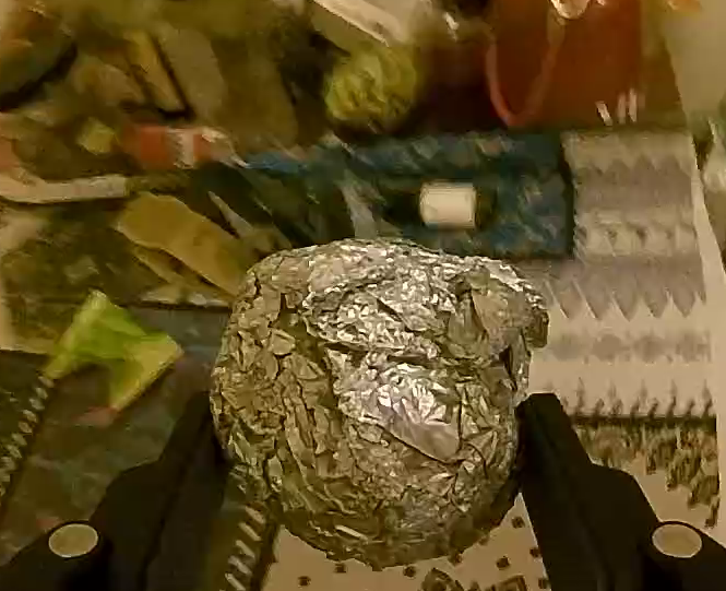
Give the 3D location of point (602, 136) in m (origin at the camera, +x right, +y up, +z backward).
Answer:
(0.144, 0.094, -0.379)

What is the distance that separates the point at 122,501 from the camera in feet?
0.280

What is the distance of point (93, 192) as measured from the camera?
507mm

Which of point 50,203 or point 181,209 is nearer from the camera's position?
point 181,209

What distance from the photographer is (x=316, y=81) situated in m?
0.536

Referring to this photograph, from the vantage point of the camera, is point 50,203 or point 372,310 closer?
point 372,310

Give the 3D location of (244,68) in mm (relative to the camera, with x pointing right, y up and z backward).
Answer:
(-91, 172, -485)

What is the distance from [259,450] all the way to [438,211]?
345 millimetres

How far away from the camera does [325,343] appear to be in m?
0.093

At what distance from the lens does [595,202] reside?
0.413 meters

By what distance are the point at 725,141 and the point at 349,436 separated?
66.8 centimetres

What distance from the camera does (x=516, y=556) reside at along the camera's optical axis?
292 mm

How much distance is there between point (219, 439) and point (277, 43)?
448mm

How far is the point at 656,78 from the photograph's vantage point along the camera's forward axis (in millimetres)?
466

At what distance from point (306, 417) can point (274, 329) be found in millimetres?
17

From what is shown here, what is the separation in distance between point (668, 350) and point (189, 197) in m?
0.333

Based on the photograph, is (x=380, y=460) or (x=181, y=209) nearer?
(x=380, y=460)

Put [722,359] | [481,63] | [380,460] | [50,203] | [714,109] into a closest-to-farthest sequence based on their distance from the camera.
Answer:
[380,460]
[722,359]
[481,63]
[50,203]
[714,109]

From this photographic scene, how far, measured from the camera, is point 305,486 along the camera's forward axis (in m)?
0.087

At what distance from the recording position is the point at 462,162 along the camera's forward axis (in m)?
0.428

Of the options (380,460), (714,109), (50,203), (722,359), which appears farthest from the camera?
(714,109)

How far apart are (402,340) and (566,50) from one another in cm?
31.3

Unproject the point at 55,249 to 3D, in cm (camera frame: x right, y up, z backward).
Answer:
(-26.5, 3.6, -53.6)
